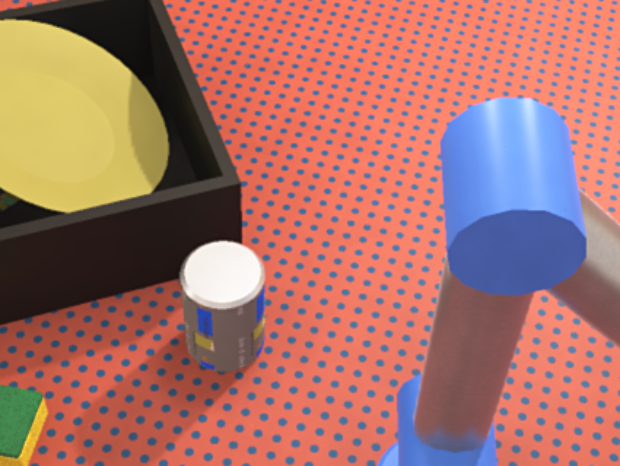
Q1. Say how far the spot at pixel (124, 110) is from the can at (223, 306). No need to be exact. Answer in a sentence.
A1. The direct distance between the spot at pixel (124, 110) and the can at (223, 306) works out to 12 inches.

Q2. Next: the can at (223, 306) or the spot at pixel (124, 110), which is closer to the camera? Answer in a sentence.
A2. Between the can at (223, 306) and the spot at pixel (124, 110), the lens is nearest to the can at (223, 306).

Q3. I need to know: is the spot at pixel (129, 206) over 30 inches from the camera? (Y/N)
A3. Y.

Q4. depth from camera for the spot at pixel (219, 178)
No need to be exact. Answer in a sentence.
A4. From the lens, the spot at pixel (219, 178) is about 40 inches away.

